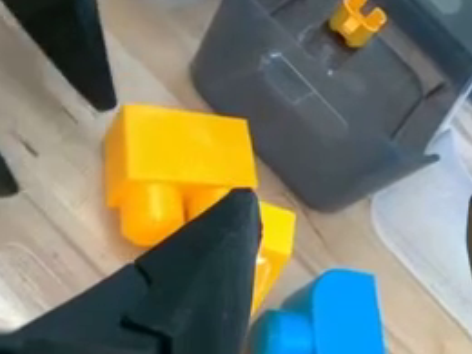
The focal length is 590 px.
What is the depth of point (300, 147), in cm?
31.2
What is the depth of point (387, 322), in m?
0.323
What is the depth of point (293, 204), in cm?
33.1
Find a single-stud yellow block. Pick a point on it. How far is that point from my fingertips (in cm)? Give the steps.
Where the fingertips would meet: pixel (367, 215), depth ≈ 10.9 cm
Single-stud yellow block: pixel (354, 22), depth ≈ 42.2 cm
Ahead = object depth - fingertip depth = 42.2 - 10.9 = 31.3 cm
Right of the fingertips ≈ 2.2 cm
Down from the fingertips ≈ -8.4 cm
Total distance = sqrt(ahead^2 + right^2 + down^2) = sqrt(31.3^2 + 2.2^2 + (-8.4)^2) = 32.5 cm
